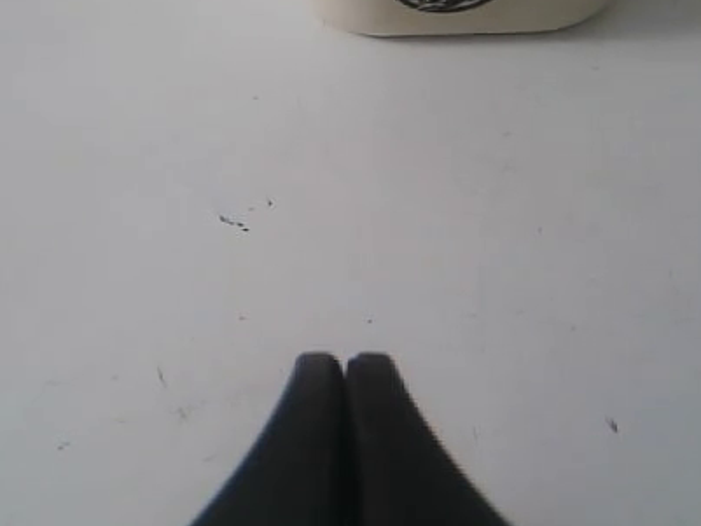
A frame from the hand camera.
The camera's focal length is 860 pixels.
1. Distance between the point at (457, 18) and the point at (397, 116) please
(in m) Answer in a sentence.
The straight-line distance between the point at (457, 18) and the point at (397, 116) is 0.059 metres.
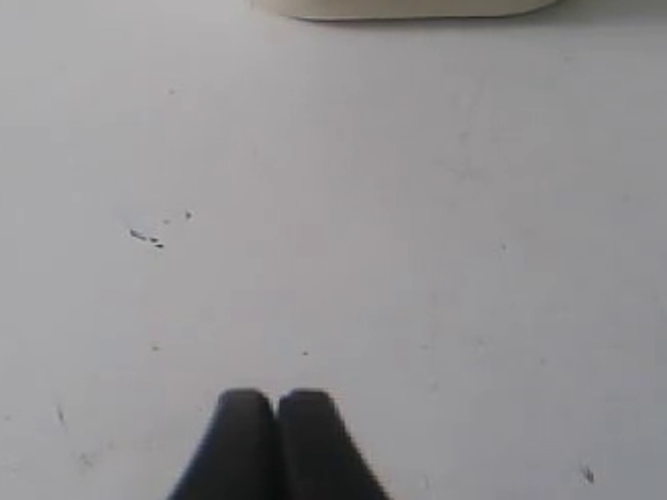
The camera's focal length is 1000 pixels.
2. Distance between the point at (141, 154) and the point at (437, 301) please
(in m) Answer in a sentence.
The straight-line distance between the point at (141, 154) and the point at (437, 301) is 0.118 metres.
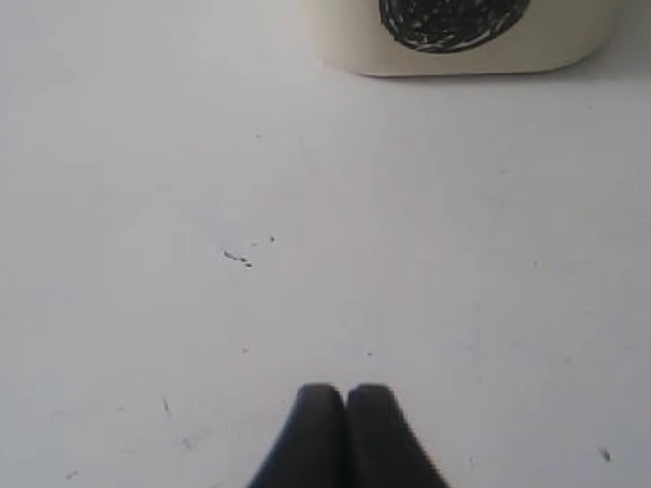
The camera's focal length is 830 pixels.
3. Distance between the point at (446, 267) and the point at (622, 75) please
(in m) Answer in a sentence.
The straight-line distance between the point at (446, 267) and the point at (622, 75) is 0.157 metres.
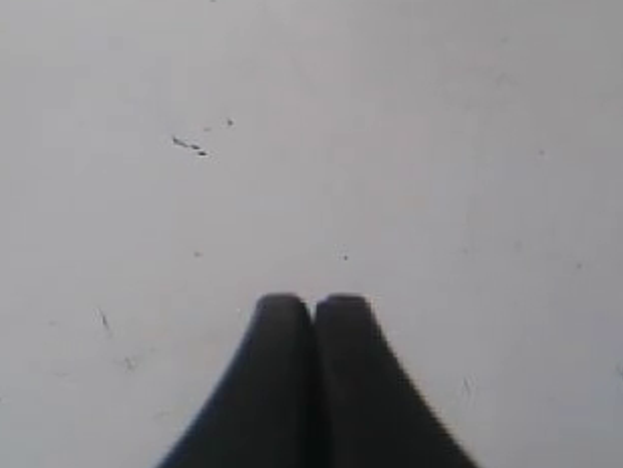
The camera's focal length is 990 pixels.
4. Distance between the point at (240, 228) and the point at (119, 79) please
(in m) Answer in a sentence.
The straight-line distance between the point at (240, 228) and the point at (119, 79) is 0.083 metres.
